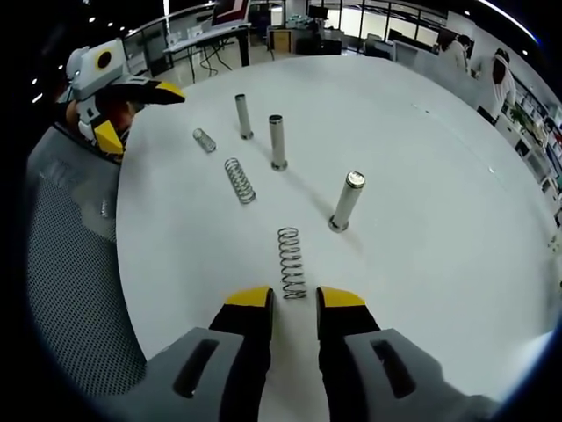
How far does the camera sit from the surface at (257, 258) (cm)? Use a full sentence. From the viewpoint of this photo, the surface at (257, 258) is 13.7 cm away.
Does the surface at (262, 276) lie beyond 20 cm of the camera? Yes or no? no
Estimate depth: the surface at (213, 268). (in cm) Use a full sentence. The range from the camera to the surface at (213, 268) is 13.2 cm.
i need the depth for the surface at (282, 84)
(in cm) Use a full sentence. The surface at (282, 84) sits 33.5 cm from the camera.
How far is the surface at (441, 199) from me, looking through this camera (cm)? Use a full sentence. In camera coordinates, the surface at (441, 199) has a depth of 16.3 cm.
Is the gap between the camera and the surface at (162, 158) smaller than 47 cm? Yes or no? yes
